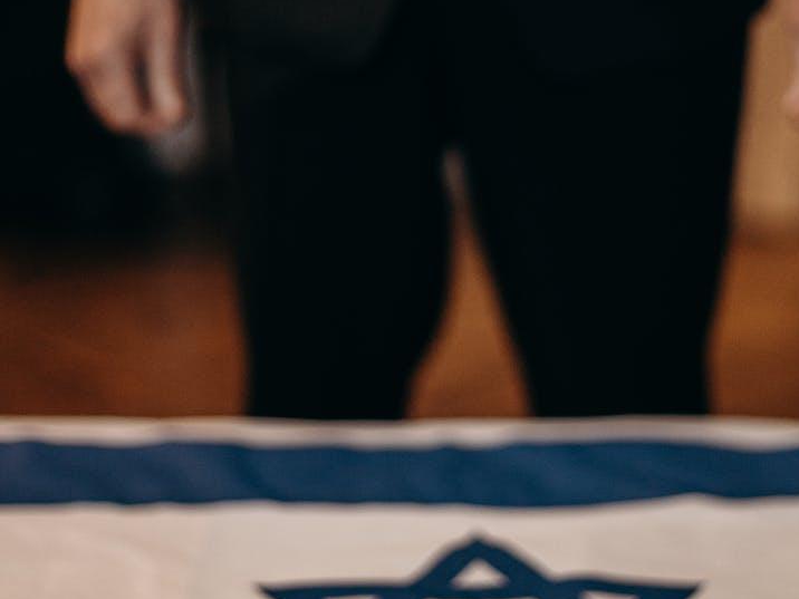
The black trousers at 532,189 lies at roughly 196 cm from the camera.
